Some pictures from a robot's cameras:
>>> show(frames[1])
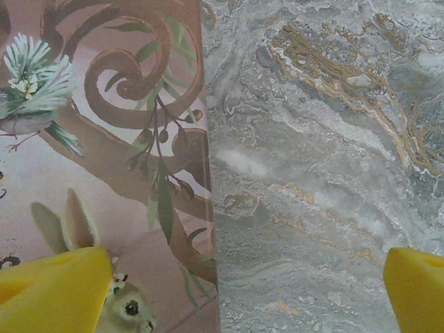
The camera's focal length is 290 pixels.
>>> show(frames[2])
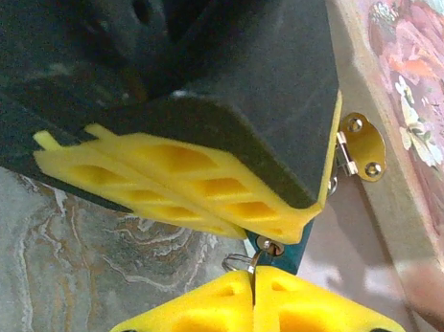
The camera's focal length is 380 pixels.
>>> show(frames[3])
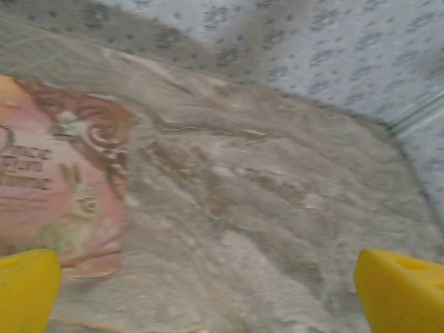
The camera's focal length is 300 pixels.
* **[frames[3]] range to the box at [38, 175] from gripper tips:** 8.2 in.
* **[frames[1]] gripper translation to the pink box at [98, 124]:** 2.0 in to the left / 1.5 in up / 0.9 in forward.
